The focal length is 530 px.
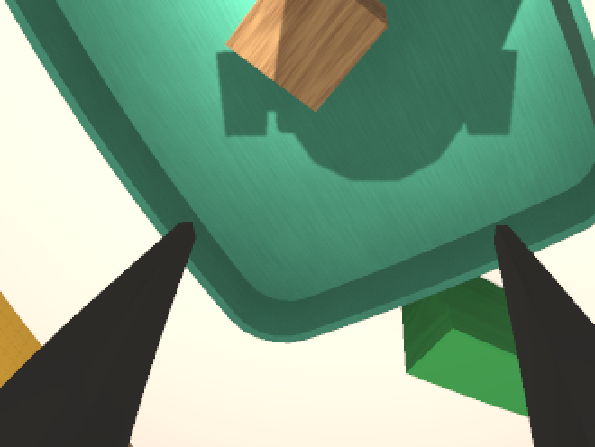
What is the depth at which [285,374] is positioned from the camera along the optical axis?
0.360 meters

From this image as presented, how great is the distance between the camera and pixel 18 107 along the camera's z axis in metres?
0.271

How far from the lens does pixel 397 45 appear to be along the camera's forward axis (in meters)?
0.225

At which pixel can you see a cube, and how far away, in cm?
(309, 27), 18.4 cm

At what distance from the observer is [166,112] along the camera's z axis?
0.258 metres

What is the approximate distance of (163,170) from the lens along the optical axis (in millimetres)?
276

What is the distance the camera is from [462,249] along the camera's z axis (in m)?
0.268

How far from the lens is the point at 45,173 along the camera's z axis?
0.963 ft

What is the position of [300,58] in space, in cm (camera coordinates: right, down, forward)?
(0.0, -6.1, 19.1)

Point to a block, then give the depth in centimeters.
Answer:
(466, 345), 24.5 centimeters

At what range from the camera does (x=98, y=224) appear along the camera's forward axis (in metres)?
0.308
